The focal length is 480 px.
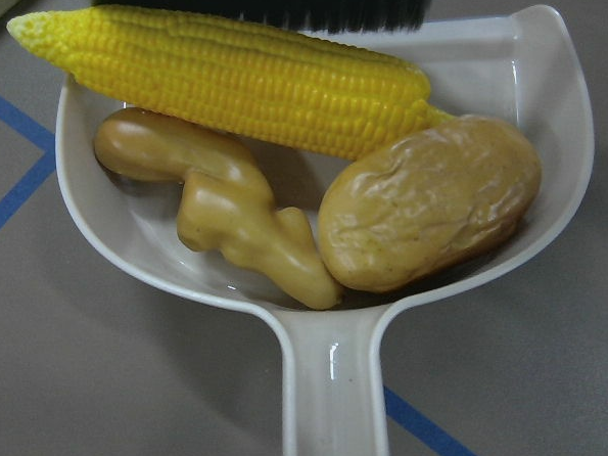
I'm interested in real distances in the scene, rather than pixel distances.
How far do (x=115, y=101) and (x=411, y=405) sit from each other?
196 mm

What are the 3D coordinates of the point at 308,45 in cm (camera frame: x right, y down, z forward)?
(0.2, -7.3, 19.2)

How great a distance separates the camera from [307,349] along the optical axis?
5.91 inches

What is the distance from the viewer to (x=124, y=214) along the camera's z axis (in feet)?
0.688

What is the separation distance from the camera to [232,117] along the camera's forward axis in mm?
195

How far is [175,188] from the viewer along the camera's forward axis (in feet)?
0.722

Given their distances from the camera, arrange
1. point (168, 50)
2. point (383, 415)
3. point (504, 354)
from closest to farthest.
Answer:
point (383, 415), point (168, 50), point (504, 354)

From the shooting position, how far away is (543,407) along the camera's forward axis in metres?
0.225

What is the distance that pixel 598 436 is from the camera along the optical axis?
222mm

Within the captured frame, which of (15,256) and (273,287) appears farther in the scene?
(15,256)

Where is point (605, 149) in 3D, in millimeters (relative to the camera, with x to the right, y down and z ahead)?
(165, -43, 262)

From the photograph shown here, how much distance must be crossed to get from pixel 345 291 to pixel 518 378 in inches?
4.08

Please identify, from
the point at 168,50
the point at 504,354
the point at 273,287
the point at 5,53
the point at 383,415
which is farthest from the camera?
the point at 5,53

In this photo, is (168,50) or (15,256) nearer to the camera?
(168,50)

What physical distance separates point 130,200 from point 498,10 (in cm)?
23.5

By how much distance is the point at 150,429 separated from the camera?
0.700 ft

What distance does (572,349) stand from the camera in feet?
0.763

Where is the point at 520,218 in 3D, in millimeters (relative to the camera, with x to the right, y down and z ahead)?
(84, -4, 185)

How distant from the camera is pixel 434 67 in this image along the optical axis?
0.241 meters

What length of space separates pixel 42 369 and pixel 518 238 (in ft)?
0.707

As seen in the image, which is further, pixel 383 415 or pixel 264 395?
pixel 264 395

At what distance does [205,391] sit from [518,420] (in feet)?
0.482

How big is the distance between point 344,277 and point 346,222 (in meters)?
0.021
